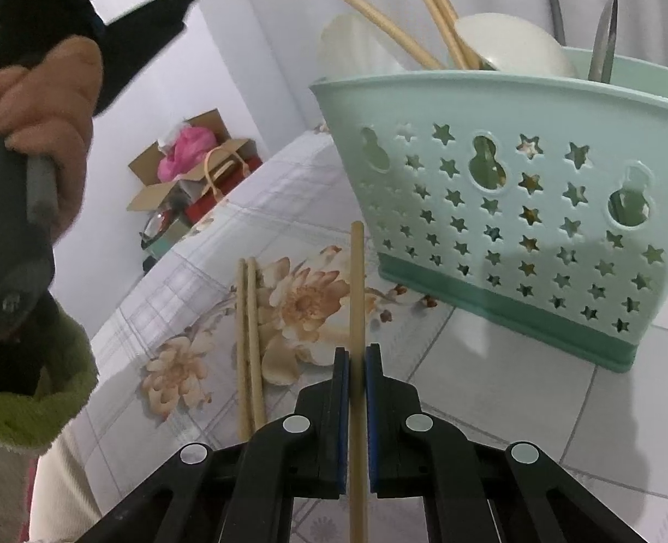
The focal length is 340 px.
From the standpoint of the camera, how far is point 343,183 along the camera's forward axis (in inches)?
14.46

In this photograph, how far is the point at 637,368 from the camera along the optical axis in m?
0.125

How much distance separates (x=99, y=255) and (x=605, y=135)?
1.812m

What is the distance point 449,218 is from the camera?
159 millimetres

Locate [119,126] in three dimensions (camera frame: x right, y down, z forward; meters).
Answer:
(-1.025, -0.690, 1.265)

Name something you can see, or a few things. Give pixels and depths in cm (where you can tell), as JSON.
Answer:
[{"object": "mint-green star-holed utensil basket", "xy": [516, 190], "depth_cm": 11.8}, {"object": "metal blade", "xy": [604, 37]}, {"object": "wooden chopstick", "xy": [357, 277], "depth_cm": 16.3}, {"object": "tablecloth", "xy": [597, 409], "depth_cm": 12.4}]

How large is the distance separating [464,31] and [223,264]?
303 millimetres

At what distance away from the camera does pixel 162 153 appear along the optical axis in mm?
1403

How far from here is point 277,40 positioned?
1.040 m

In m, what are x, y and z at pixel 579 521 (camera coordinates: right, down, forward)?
(0.046, 0.048, 0.038)

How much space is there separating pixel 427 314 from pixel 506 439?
0.095 metres

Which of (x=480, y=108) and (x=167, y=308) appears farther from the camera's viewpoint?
(x=167, y=308)

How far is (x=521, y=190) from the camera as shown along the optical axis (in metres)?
0.116

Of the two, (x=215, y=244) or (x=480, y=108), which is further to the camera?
(x=215, y=244)

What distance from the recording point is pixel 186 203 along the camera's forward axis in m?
1.234

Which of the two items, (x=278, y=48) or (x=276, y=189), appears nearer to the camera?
(x=276, y=189)

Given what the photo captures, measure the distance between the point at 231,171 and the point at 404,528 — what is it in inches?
48.62

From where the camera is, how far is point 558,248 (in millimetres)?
121
